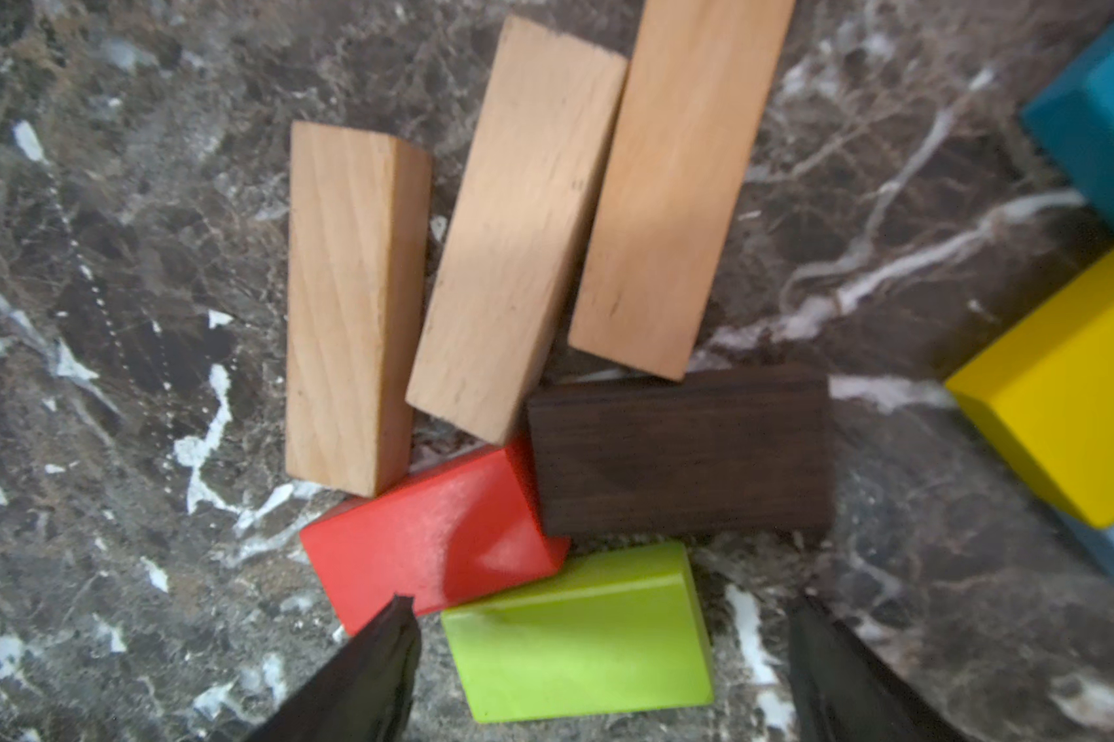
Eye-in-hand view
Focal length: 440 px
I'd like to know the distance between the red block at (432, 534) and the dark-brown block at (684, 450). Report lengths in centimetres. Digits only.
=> 6.1
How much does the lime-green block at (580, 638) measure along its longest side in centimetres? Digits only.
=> 6.0
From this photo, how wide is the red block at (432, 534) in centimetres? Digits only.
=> 3.1
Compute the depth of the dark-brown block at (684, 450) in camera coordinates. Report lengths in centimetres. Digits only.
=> 8.9
